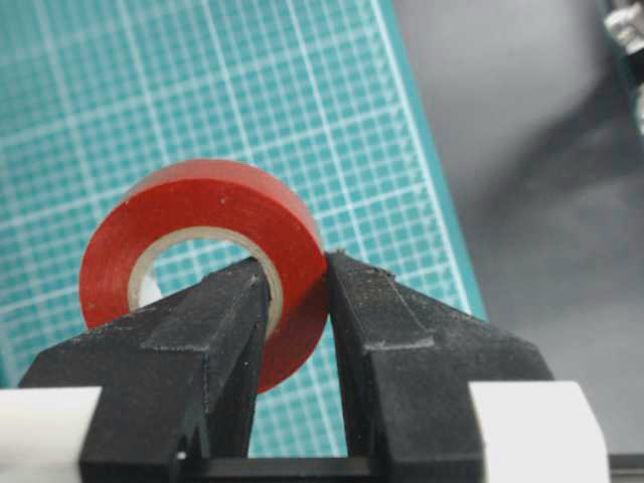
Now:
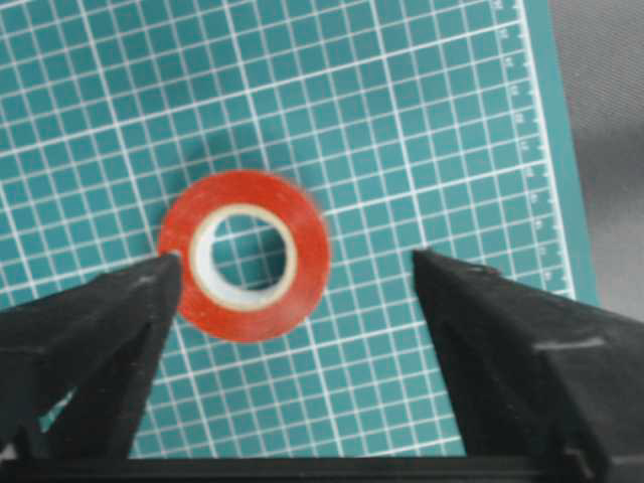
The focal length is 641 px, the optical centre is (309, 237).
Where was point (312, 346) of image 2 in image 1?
hidden
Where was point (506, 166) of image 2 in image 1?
[403, 188]
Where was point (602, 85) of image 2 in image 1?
[457, 137]
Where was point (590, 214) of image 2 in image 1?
[459, 216]
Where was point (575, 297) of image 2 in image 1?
[455, 268]
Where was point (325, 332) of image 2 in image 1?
hidden
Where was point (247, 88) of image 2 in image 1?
[244, 149]
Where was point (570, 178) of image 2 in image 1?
[443, 193]
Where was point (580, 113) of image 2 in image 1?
[446, 154]
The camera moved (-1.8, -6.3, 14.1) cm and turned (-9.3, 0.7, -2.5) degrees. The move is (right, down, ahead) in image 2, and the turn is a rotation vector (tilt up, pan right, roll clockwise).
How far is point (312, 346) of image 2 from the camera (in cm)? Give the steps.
Same point in image 1: hidden, so can't triangulate
Depth by eye ≈ 25.1 cm
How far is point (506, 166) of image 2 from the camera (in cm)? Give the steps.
Same point in image 1: (403, 188)
Lens distortion: small
Without the rotation = (403, 188) rotated by (9.3, -0.7, 2.5) degrees = (402, 85)
Parallax in x = 402 - 506 = -104 px
Pixels from centre = 402 - 309 = 93 px
Depth = (focal length · move right - pixels from centre · move ahead) / parallax = (641 · (-1.8) - 93 · 14.1) / (-104) = (-1153.8 - 1311.3) / (-104) = -2465.1 / (-104) = 23.7 cm
